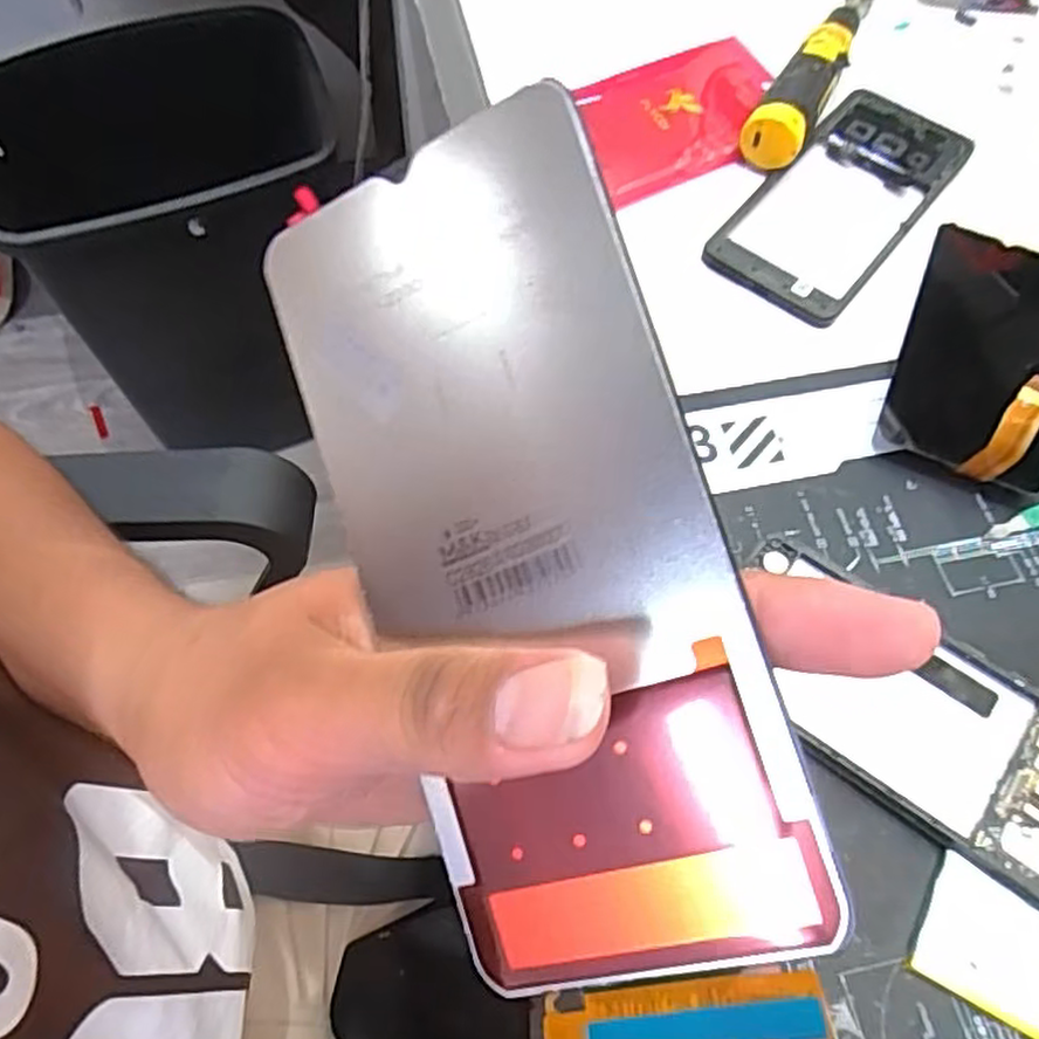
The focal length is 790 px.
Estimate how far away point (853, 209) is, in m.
0.412
